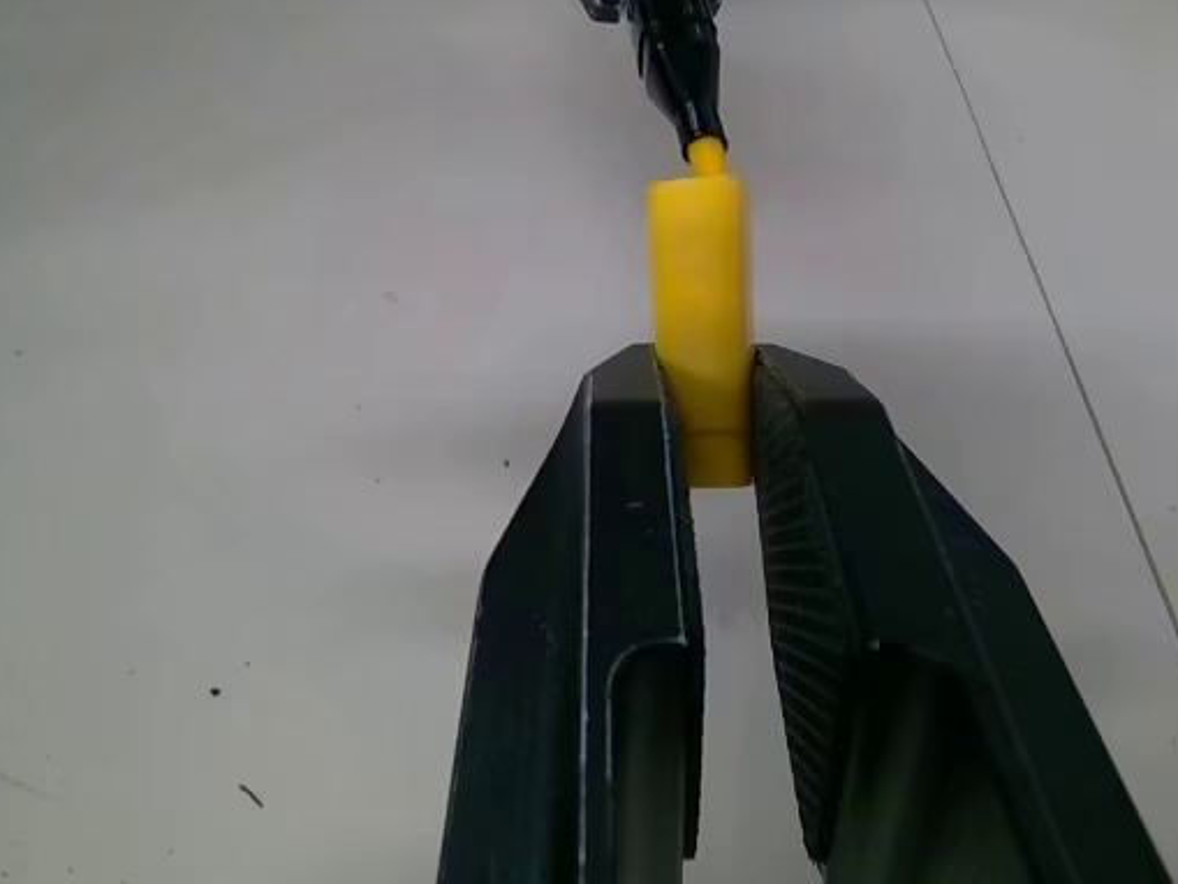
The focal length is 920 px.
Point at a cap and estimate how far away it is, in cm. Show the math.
Pixel: (697, 290)
Edge pixels: (696, 140), (707, 487)
Size in pixels = √((707 - 696)² + (487 - 140)²) = 347 px
Physical size ≈ 3.7 cm
Depth = focal length · physical size / size in pixels = 920 · 3.7 / 347 = 9.8 cm
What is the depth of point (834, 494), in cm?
6.8
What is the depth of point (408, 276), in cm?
22.9
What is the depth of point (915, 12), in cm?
34.4
